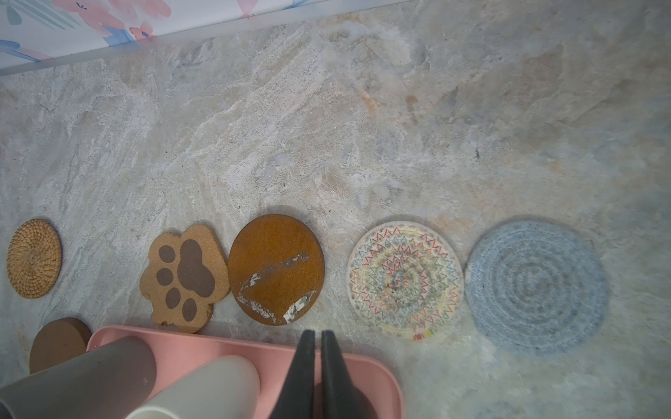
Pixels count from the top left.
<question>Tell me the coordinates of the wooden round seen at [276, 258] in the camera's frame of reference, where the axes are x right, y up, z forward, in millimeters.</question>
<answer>(-49, -50, 258)</answer>
